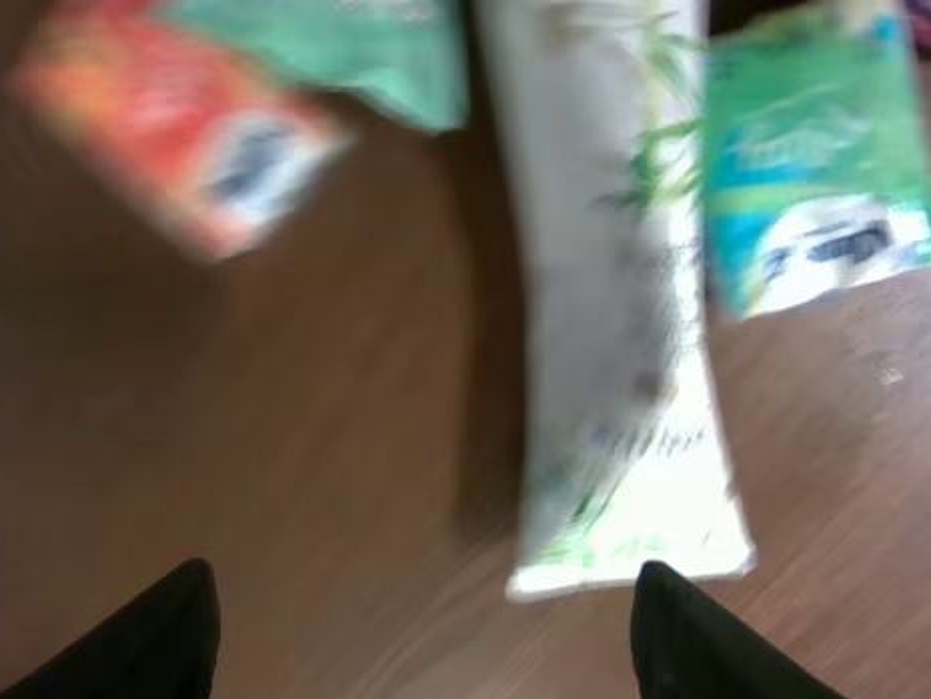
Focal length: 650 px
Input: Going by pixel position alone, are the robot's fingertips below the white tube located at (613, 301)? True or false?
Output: True.
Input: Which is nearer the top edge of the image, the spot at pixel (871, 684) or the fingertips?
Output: The fingertips.
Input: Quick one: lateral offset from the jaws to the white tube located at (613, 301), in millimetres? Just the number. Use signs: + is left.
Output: -59
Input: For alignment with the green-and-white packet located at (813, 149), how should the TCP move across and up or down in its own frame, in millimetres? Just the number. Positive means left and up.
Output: -102, 51
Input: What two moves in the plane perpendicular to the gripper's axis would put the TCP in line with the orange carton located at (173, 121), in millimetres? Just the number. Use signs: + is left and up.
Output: 73, 56
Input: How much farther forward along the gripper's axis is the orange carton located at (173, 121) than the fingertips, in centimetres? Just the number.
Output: 13.1
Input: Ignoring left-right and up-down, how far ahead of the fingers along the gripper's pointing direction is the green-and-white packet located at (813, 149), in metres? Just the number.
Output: 0.103
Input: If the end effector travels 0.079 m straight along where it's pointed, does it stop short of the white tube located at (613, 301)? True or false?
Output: True.
